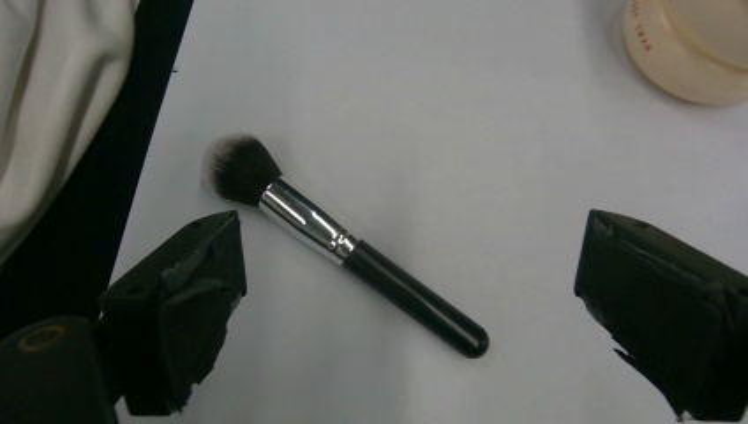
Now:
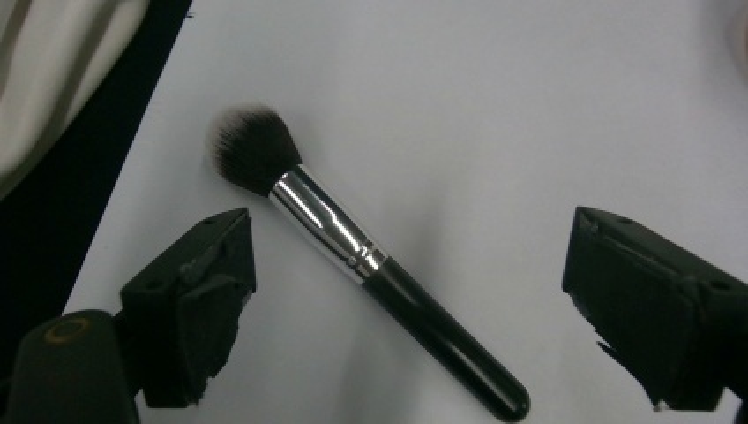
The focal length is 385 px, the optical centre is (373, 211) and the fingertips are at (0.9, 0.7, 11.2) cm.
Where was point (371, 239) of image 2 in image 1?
[345, 227]
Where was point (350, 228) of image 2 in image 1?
[327, 220]
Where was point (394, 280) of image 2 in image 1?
[368, 256]
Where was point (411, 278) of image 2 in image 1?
[382, 255]
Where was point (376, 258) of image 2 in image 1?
[351, 241]
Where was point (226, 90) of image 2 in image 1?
[213, 125]
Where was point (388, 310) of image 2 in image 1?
[367, 282]
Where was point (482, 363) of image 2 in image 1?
[449, 314]
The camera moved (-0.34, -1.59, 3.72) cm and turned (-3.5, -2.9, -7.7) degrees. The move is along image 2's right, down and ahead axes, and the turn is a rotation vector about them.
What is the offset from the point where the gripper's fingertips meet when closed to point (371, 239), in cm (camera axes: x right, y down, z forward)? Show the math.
Same point in image 1: (345, 227)
Lens distortion: small
With the camera's turn undone = (345, 227) rotated by (3.5, 2.9, 7.7) degrees = (364, 201)
Disparity in y = 201 − 239 = -38 px
Pixels from centre = 201 − 211 = -10 px
Depth = (focal length × move down − pixels from centre × move ahead) ÷ disparity = (385 × (-1.59) − (-10) × 3.72) ÷ (-38) = (-612.15 − (-37.2)) ÷ (-38) = -574.95 ÷ (-38) = 15.1 cm
Right of the camera = (x − centre x) × depth ÷ focal length = (371 − 373) × 15.1 ÷ 385 = -0.1 cm
Down from the camera = (y − centre y) × depth ÷ focal length = (239 − 211) × 15.1 ÷ 385 = 1.1 cm
From the fingertips = (right, down, depth) − fingertips = (-0.1, 1.1, 15.1) − (0.9, 0.7, 11.2) = (-1.0, 0.4, 3.9) cm
If I closed now, would that point be between the fingertips? no
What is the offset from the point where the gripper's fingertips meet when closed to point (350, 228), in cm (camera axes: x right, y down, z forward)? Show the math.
Same point in image 1: (327, 220)
Lens distortion: small
With the camera's turn undone = (327, 220) rotated by (3.5, 2.9, 7.7) degrees = (347, 192)
Disparity in y = 192 − 228 = -36 px
Pixels from centre = 192 − 211 = -19 px
Depth = (focal length × move down − pixels from centre × move ahead) ÷ disparity = (385 × (-1.59) − (-19) × 3.72) ÷ (-36) = (-612.15 − (-70.68)) ÷ (-36) = -541.47 ÷ (-36) = 15.0 cm
Right of the camera = (x − centre x) × depth ÷ focal length = (350 − 373) × 15.0 ÷ 385 = -0.9 cm
Down from the camera = (y − centre y) × depth ÷ focal length = (228 − 211) × 15.0 ÷ 385 = 0.7 cm
From the fingertips = (right, down, depth) − fingertips = (-0.9, 0.7, 15.0) − (0.9, 0.7, 11.2) = (-1.8, 0.0, 3.8) cm
If I closed now, would that point be between the fingertips? no
